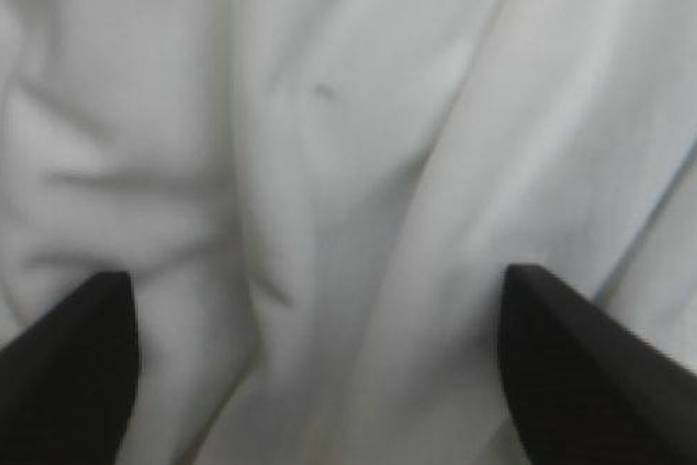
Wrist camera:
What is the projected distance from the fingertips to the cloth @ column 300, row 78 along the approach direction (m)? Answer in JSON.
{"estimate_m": 0.009}

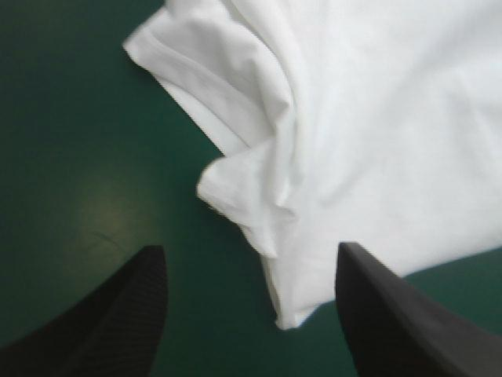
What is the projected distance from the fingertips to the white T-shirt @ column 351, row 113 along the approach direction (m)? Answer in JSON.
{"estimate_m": 0.139}

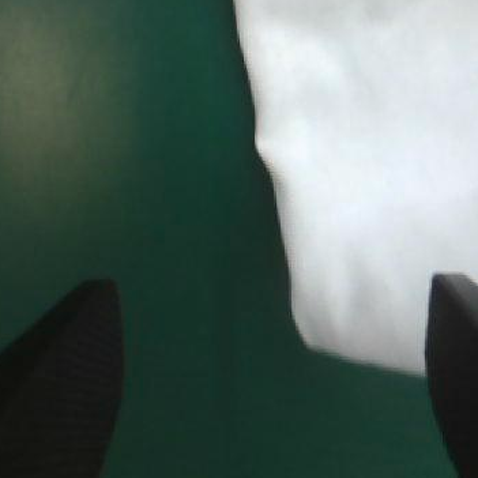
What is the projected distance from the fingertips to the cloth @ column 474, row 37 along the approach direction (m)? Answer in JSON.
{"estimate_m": 0.058}

